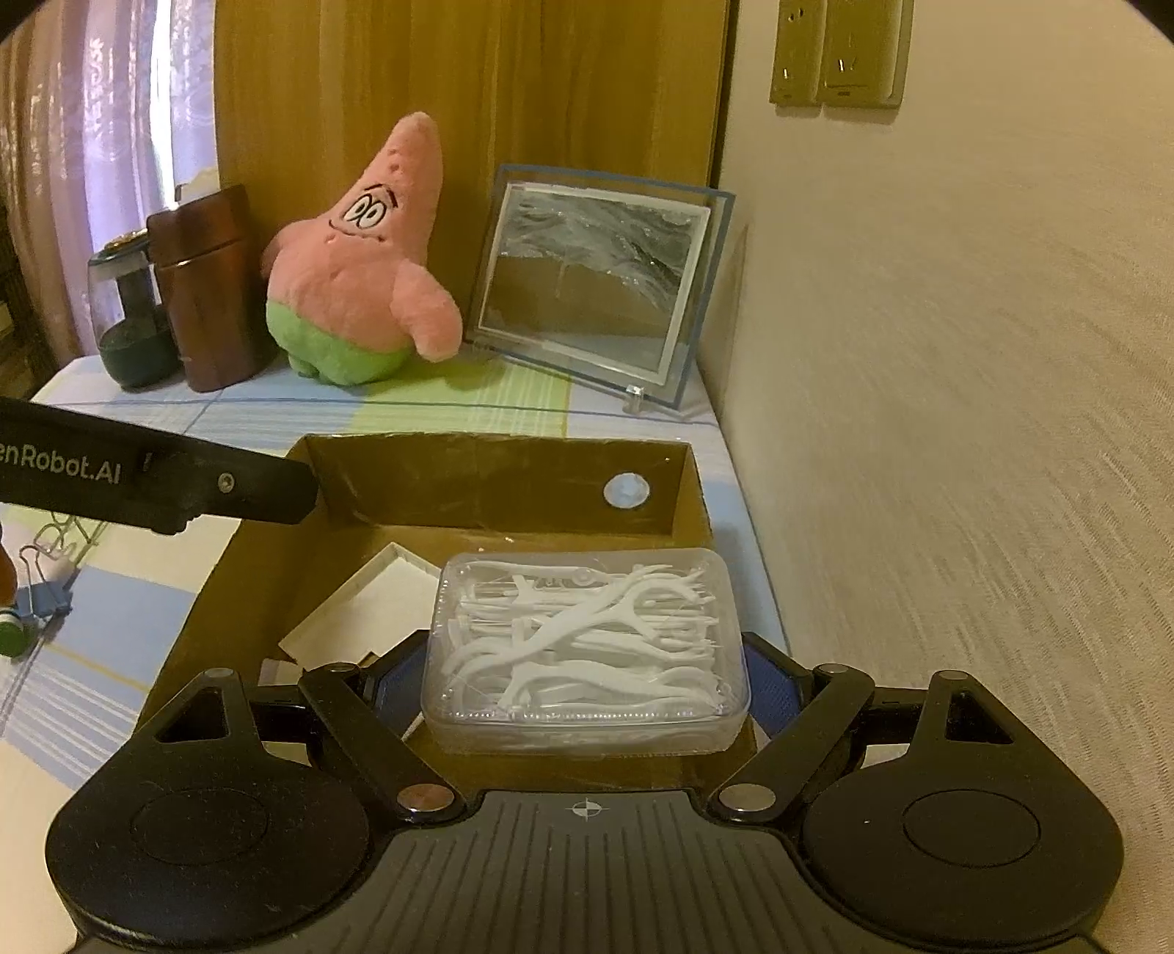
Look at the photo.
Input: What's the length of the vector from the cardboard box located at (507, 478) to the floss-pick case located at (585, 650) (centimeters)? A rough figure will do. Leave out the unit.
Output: 18
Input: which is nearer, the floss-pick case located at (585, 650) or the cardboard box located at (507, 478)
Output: floss-pick case
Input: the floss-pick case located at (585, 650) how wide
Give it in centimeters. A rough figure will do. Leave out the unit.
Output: 7
